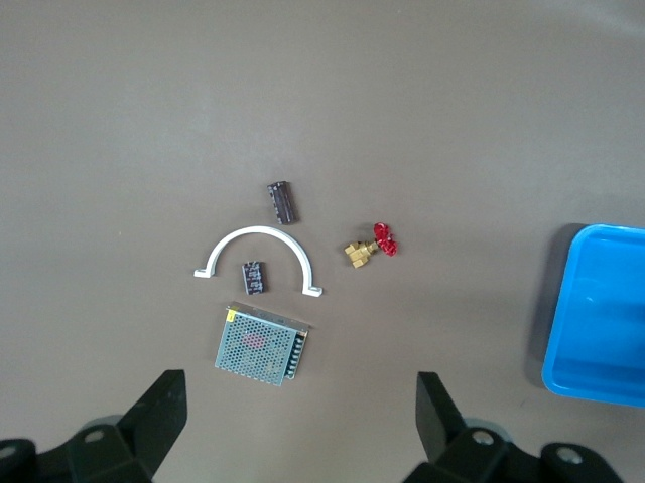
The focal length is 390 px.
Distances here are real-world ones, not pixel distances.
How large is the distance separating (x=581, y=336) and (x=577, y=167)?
0.847ft

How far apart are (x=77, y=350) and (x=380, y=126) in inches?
24.61

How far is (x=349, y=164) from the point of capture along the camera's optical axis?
0.587m

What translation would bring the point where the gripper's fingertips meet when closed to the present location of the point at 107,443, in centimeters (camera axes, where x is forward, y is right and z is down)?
(-6.3, -4.7, -1.0)

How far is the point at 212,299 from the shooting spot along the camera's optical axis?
0.633 meters

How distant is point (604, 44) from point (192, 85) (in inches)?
23.24

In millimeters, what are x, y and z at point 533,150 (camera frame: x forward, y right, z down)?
(566, 303, -139)

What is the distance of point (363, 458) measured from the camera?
0.655 meters

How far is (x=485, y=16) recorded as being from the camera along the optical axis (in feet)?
1.787

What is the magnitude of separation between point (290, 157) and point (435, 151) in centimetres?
21.6

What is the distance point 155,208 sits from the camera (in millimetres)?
617

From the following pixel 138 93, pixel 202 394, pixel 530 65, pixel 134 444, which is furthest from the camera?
pixel 202 394

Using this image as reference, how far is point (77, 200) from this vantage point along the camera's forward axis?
62.4cm

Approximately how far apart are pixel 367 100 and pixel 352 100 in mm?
22

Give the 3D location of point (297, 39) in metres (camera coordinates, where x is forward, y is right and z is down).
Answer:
(0.565, -0.041, -0.300)

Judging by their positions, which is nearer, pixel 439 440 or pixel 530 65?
pixel 439 440

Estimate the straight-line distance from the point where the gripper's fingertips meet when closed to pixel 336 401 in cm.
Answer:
51.9

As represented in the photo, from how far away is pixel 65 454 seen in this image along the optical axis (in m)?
0.102

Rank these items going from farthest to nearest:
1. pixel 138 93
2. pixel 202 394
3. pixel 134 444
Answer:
pixel 202 394, pixel 138 93, pixel 134 444

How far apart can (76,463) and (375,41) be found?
1.952 ft

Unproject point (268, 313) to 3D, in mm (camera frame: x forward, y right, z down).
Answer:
(626, -91, 108)

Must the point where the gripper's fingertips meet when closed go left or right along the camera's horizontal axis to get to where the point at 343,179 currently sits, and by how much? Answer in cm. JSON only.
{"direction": "right", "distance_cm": 3.7}

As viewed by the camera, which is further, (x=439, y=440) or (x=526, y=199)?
(x=526, y=199)

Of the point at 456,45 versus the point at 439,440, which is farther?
the point at 456,45

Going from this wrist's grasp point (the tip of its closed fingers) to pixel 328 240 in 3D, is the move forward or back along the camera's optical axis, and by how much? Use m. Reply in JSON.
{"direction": "forward", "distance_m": 0.442}

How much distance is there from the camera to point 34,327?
0.661 metres

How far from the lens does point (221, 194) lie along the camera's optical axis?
1.992 ft
